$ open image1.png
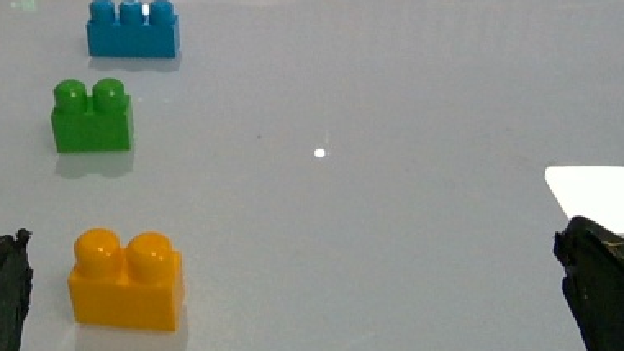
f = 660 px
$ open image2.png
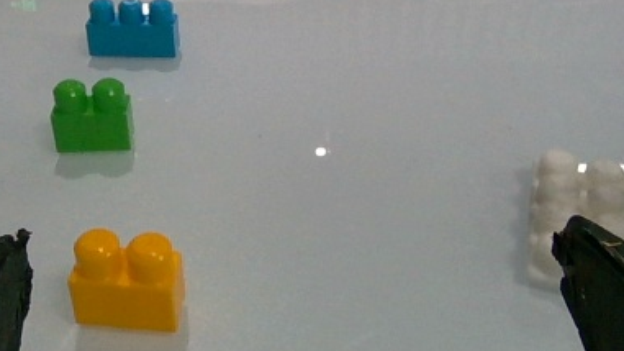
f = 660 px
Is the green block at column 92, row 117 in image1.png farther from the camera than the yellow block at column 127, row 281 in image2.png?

Yep

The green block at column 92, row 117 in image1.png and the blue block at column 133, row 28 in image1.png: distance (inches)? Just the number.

6.9

